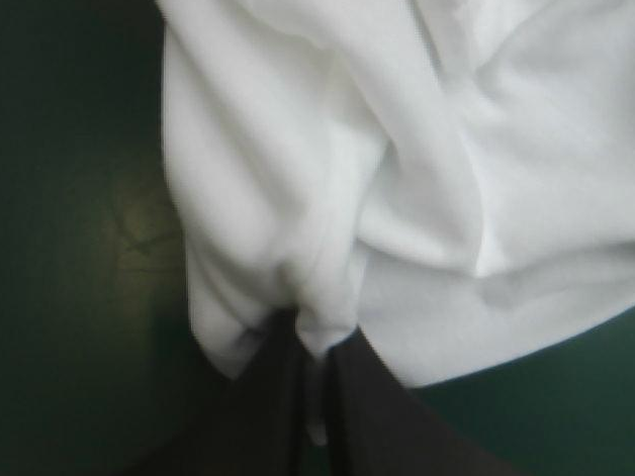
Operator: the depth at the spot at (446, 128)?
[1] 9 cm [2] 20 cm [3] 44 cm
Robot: [1]
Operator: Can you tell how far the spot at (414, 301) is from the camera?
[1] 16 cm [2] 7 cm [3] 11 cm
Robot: [3]
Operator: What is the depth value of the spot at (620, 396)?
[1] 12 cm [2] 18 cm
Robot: [1]
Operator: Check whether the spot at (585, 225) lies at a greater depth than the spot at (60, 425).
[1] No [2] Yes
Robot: [1]
